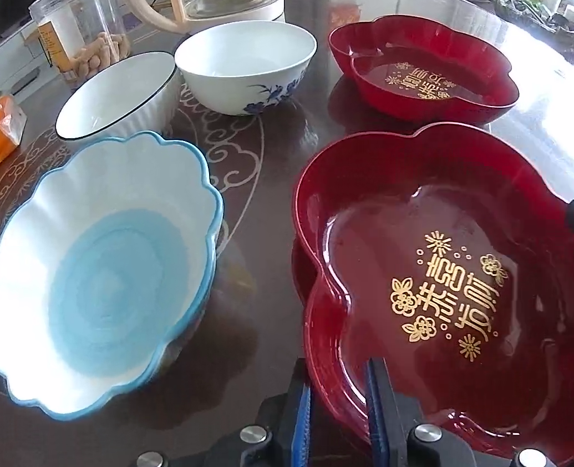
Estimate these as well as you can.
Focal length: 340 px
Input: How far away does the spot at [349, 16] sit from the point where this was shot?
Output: Somewhere near 39.8 cm.
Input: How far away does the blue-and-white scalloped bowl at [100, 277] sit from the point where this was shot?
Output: Somewhere near 20.3 cm.
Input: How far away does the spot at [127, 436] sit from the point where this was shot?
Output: Somewhere near 15.7 cm.
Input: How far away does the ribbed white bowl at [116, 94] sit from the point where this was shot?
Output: Somewhere near 26.9 cm.
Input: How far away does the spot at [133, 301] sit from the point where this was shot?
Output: Somewhere near 19.1 cm.
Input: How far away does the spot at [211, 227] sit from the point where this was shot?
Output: Somewhere near 15.8 cm.
